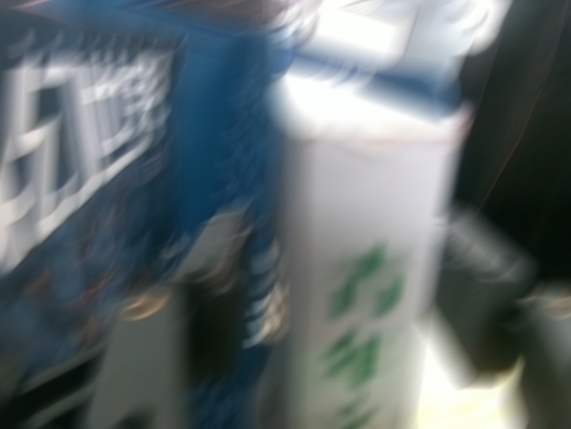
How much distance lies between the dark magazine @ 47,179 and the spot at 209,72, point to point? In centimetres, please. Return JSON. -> {"value_cm": 14.0}
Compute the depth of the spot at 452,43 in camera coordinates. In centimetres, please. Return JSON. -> {"value_cm": 431.6}
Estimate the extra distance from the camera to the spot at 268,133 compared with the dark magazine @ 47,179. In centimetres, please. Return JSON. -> {"value_cm": 6.1}
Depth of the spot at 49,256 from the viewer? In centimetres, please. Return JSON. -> {"value_cm": 9.8}
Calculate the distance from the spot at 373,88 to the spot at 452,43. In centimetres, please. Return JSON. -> {"value_cm": 484.3}
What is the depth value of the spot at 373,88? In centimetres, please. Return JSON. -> {"value_cm": 23.4}
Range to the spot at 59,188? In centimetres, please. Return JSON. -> {"value_cm": 10.3}
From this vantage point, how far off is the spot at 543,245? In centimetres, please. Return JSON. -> {"value_cm": 148.5}
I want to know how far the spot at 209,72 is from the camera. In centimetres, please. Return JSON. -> {"value_cm": 21.7}
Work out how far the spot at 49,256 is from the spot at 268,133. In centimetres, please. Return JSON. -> {"value_cm": 9.1}
